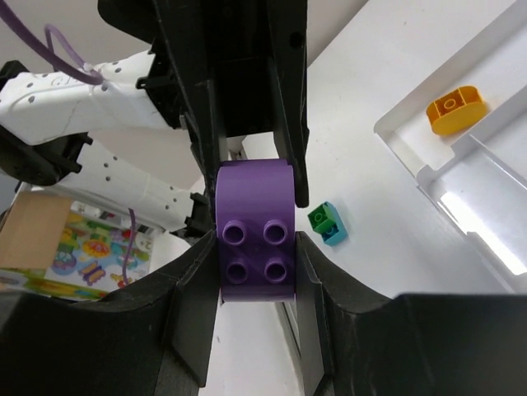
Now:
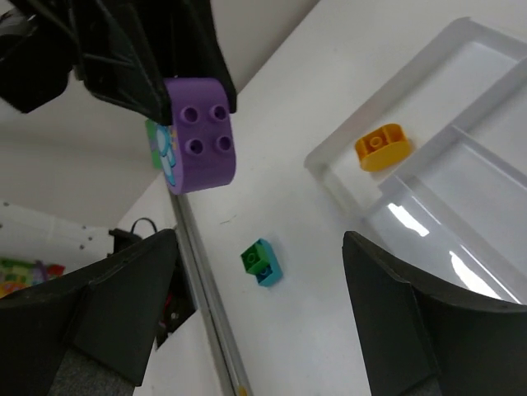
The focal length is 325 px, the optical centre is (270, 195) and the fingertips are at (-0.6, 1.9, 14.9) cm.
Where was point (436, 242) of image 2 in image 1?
[513, 200]
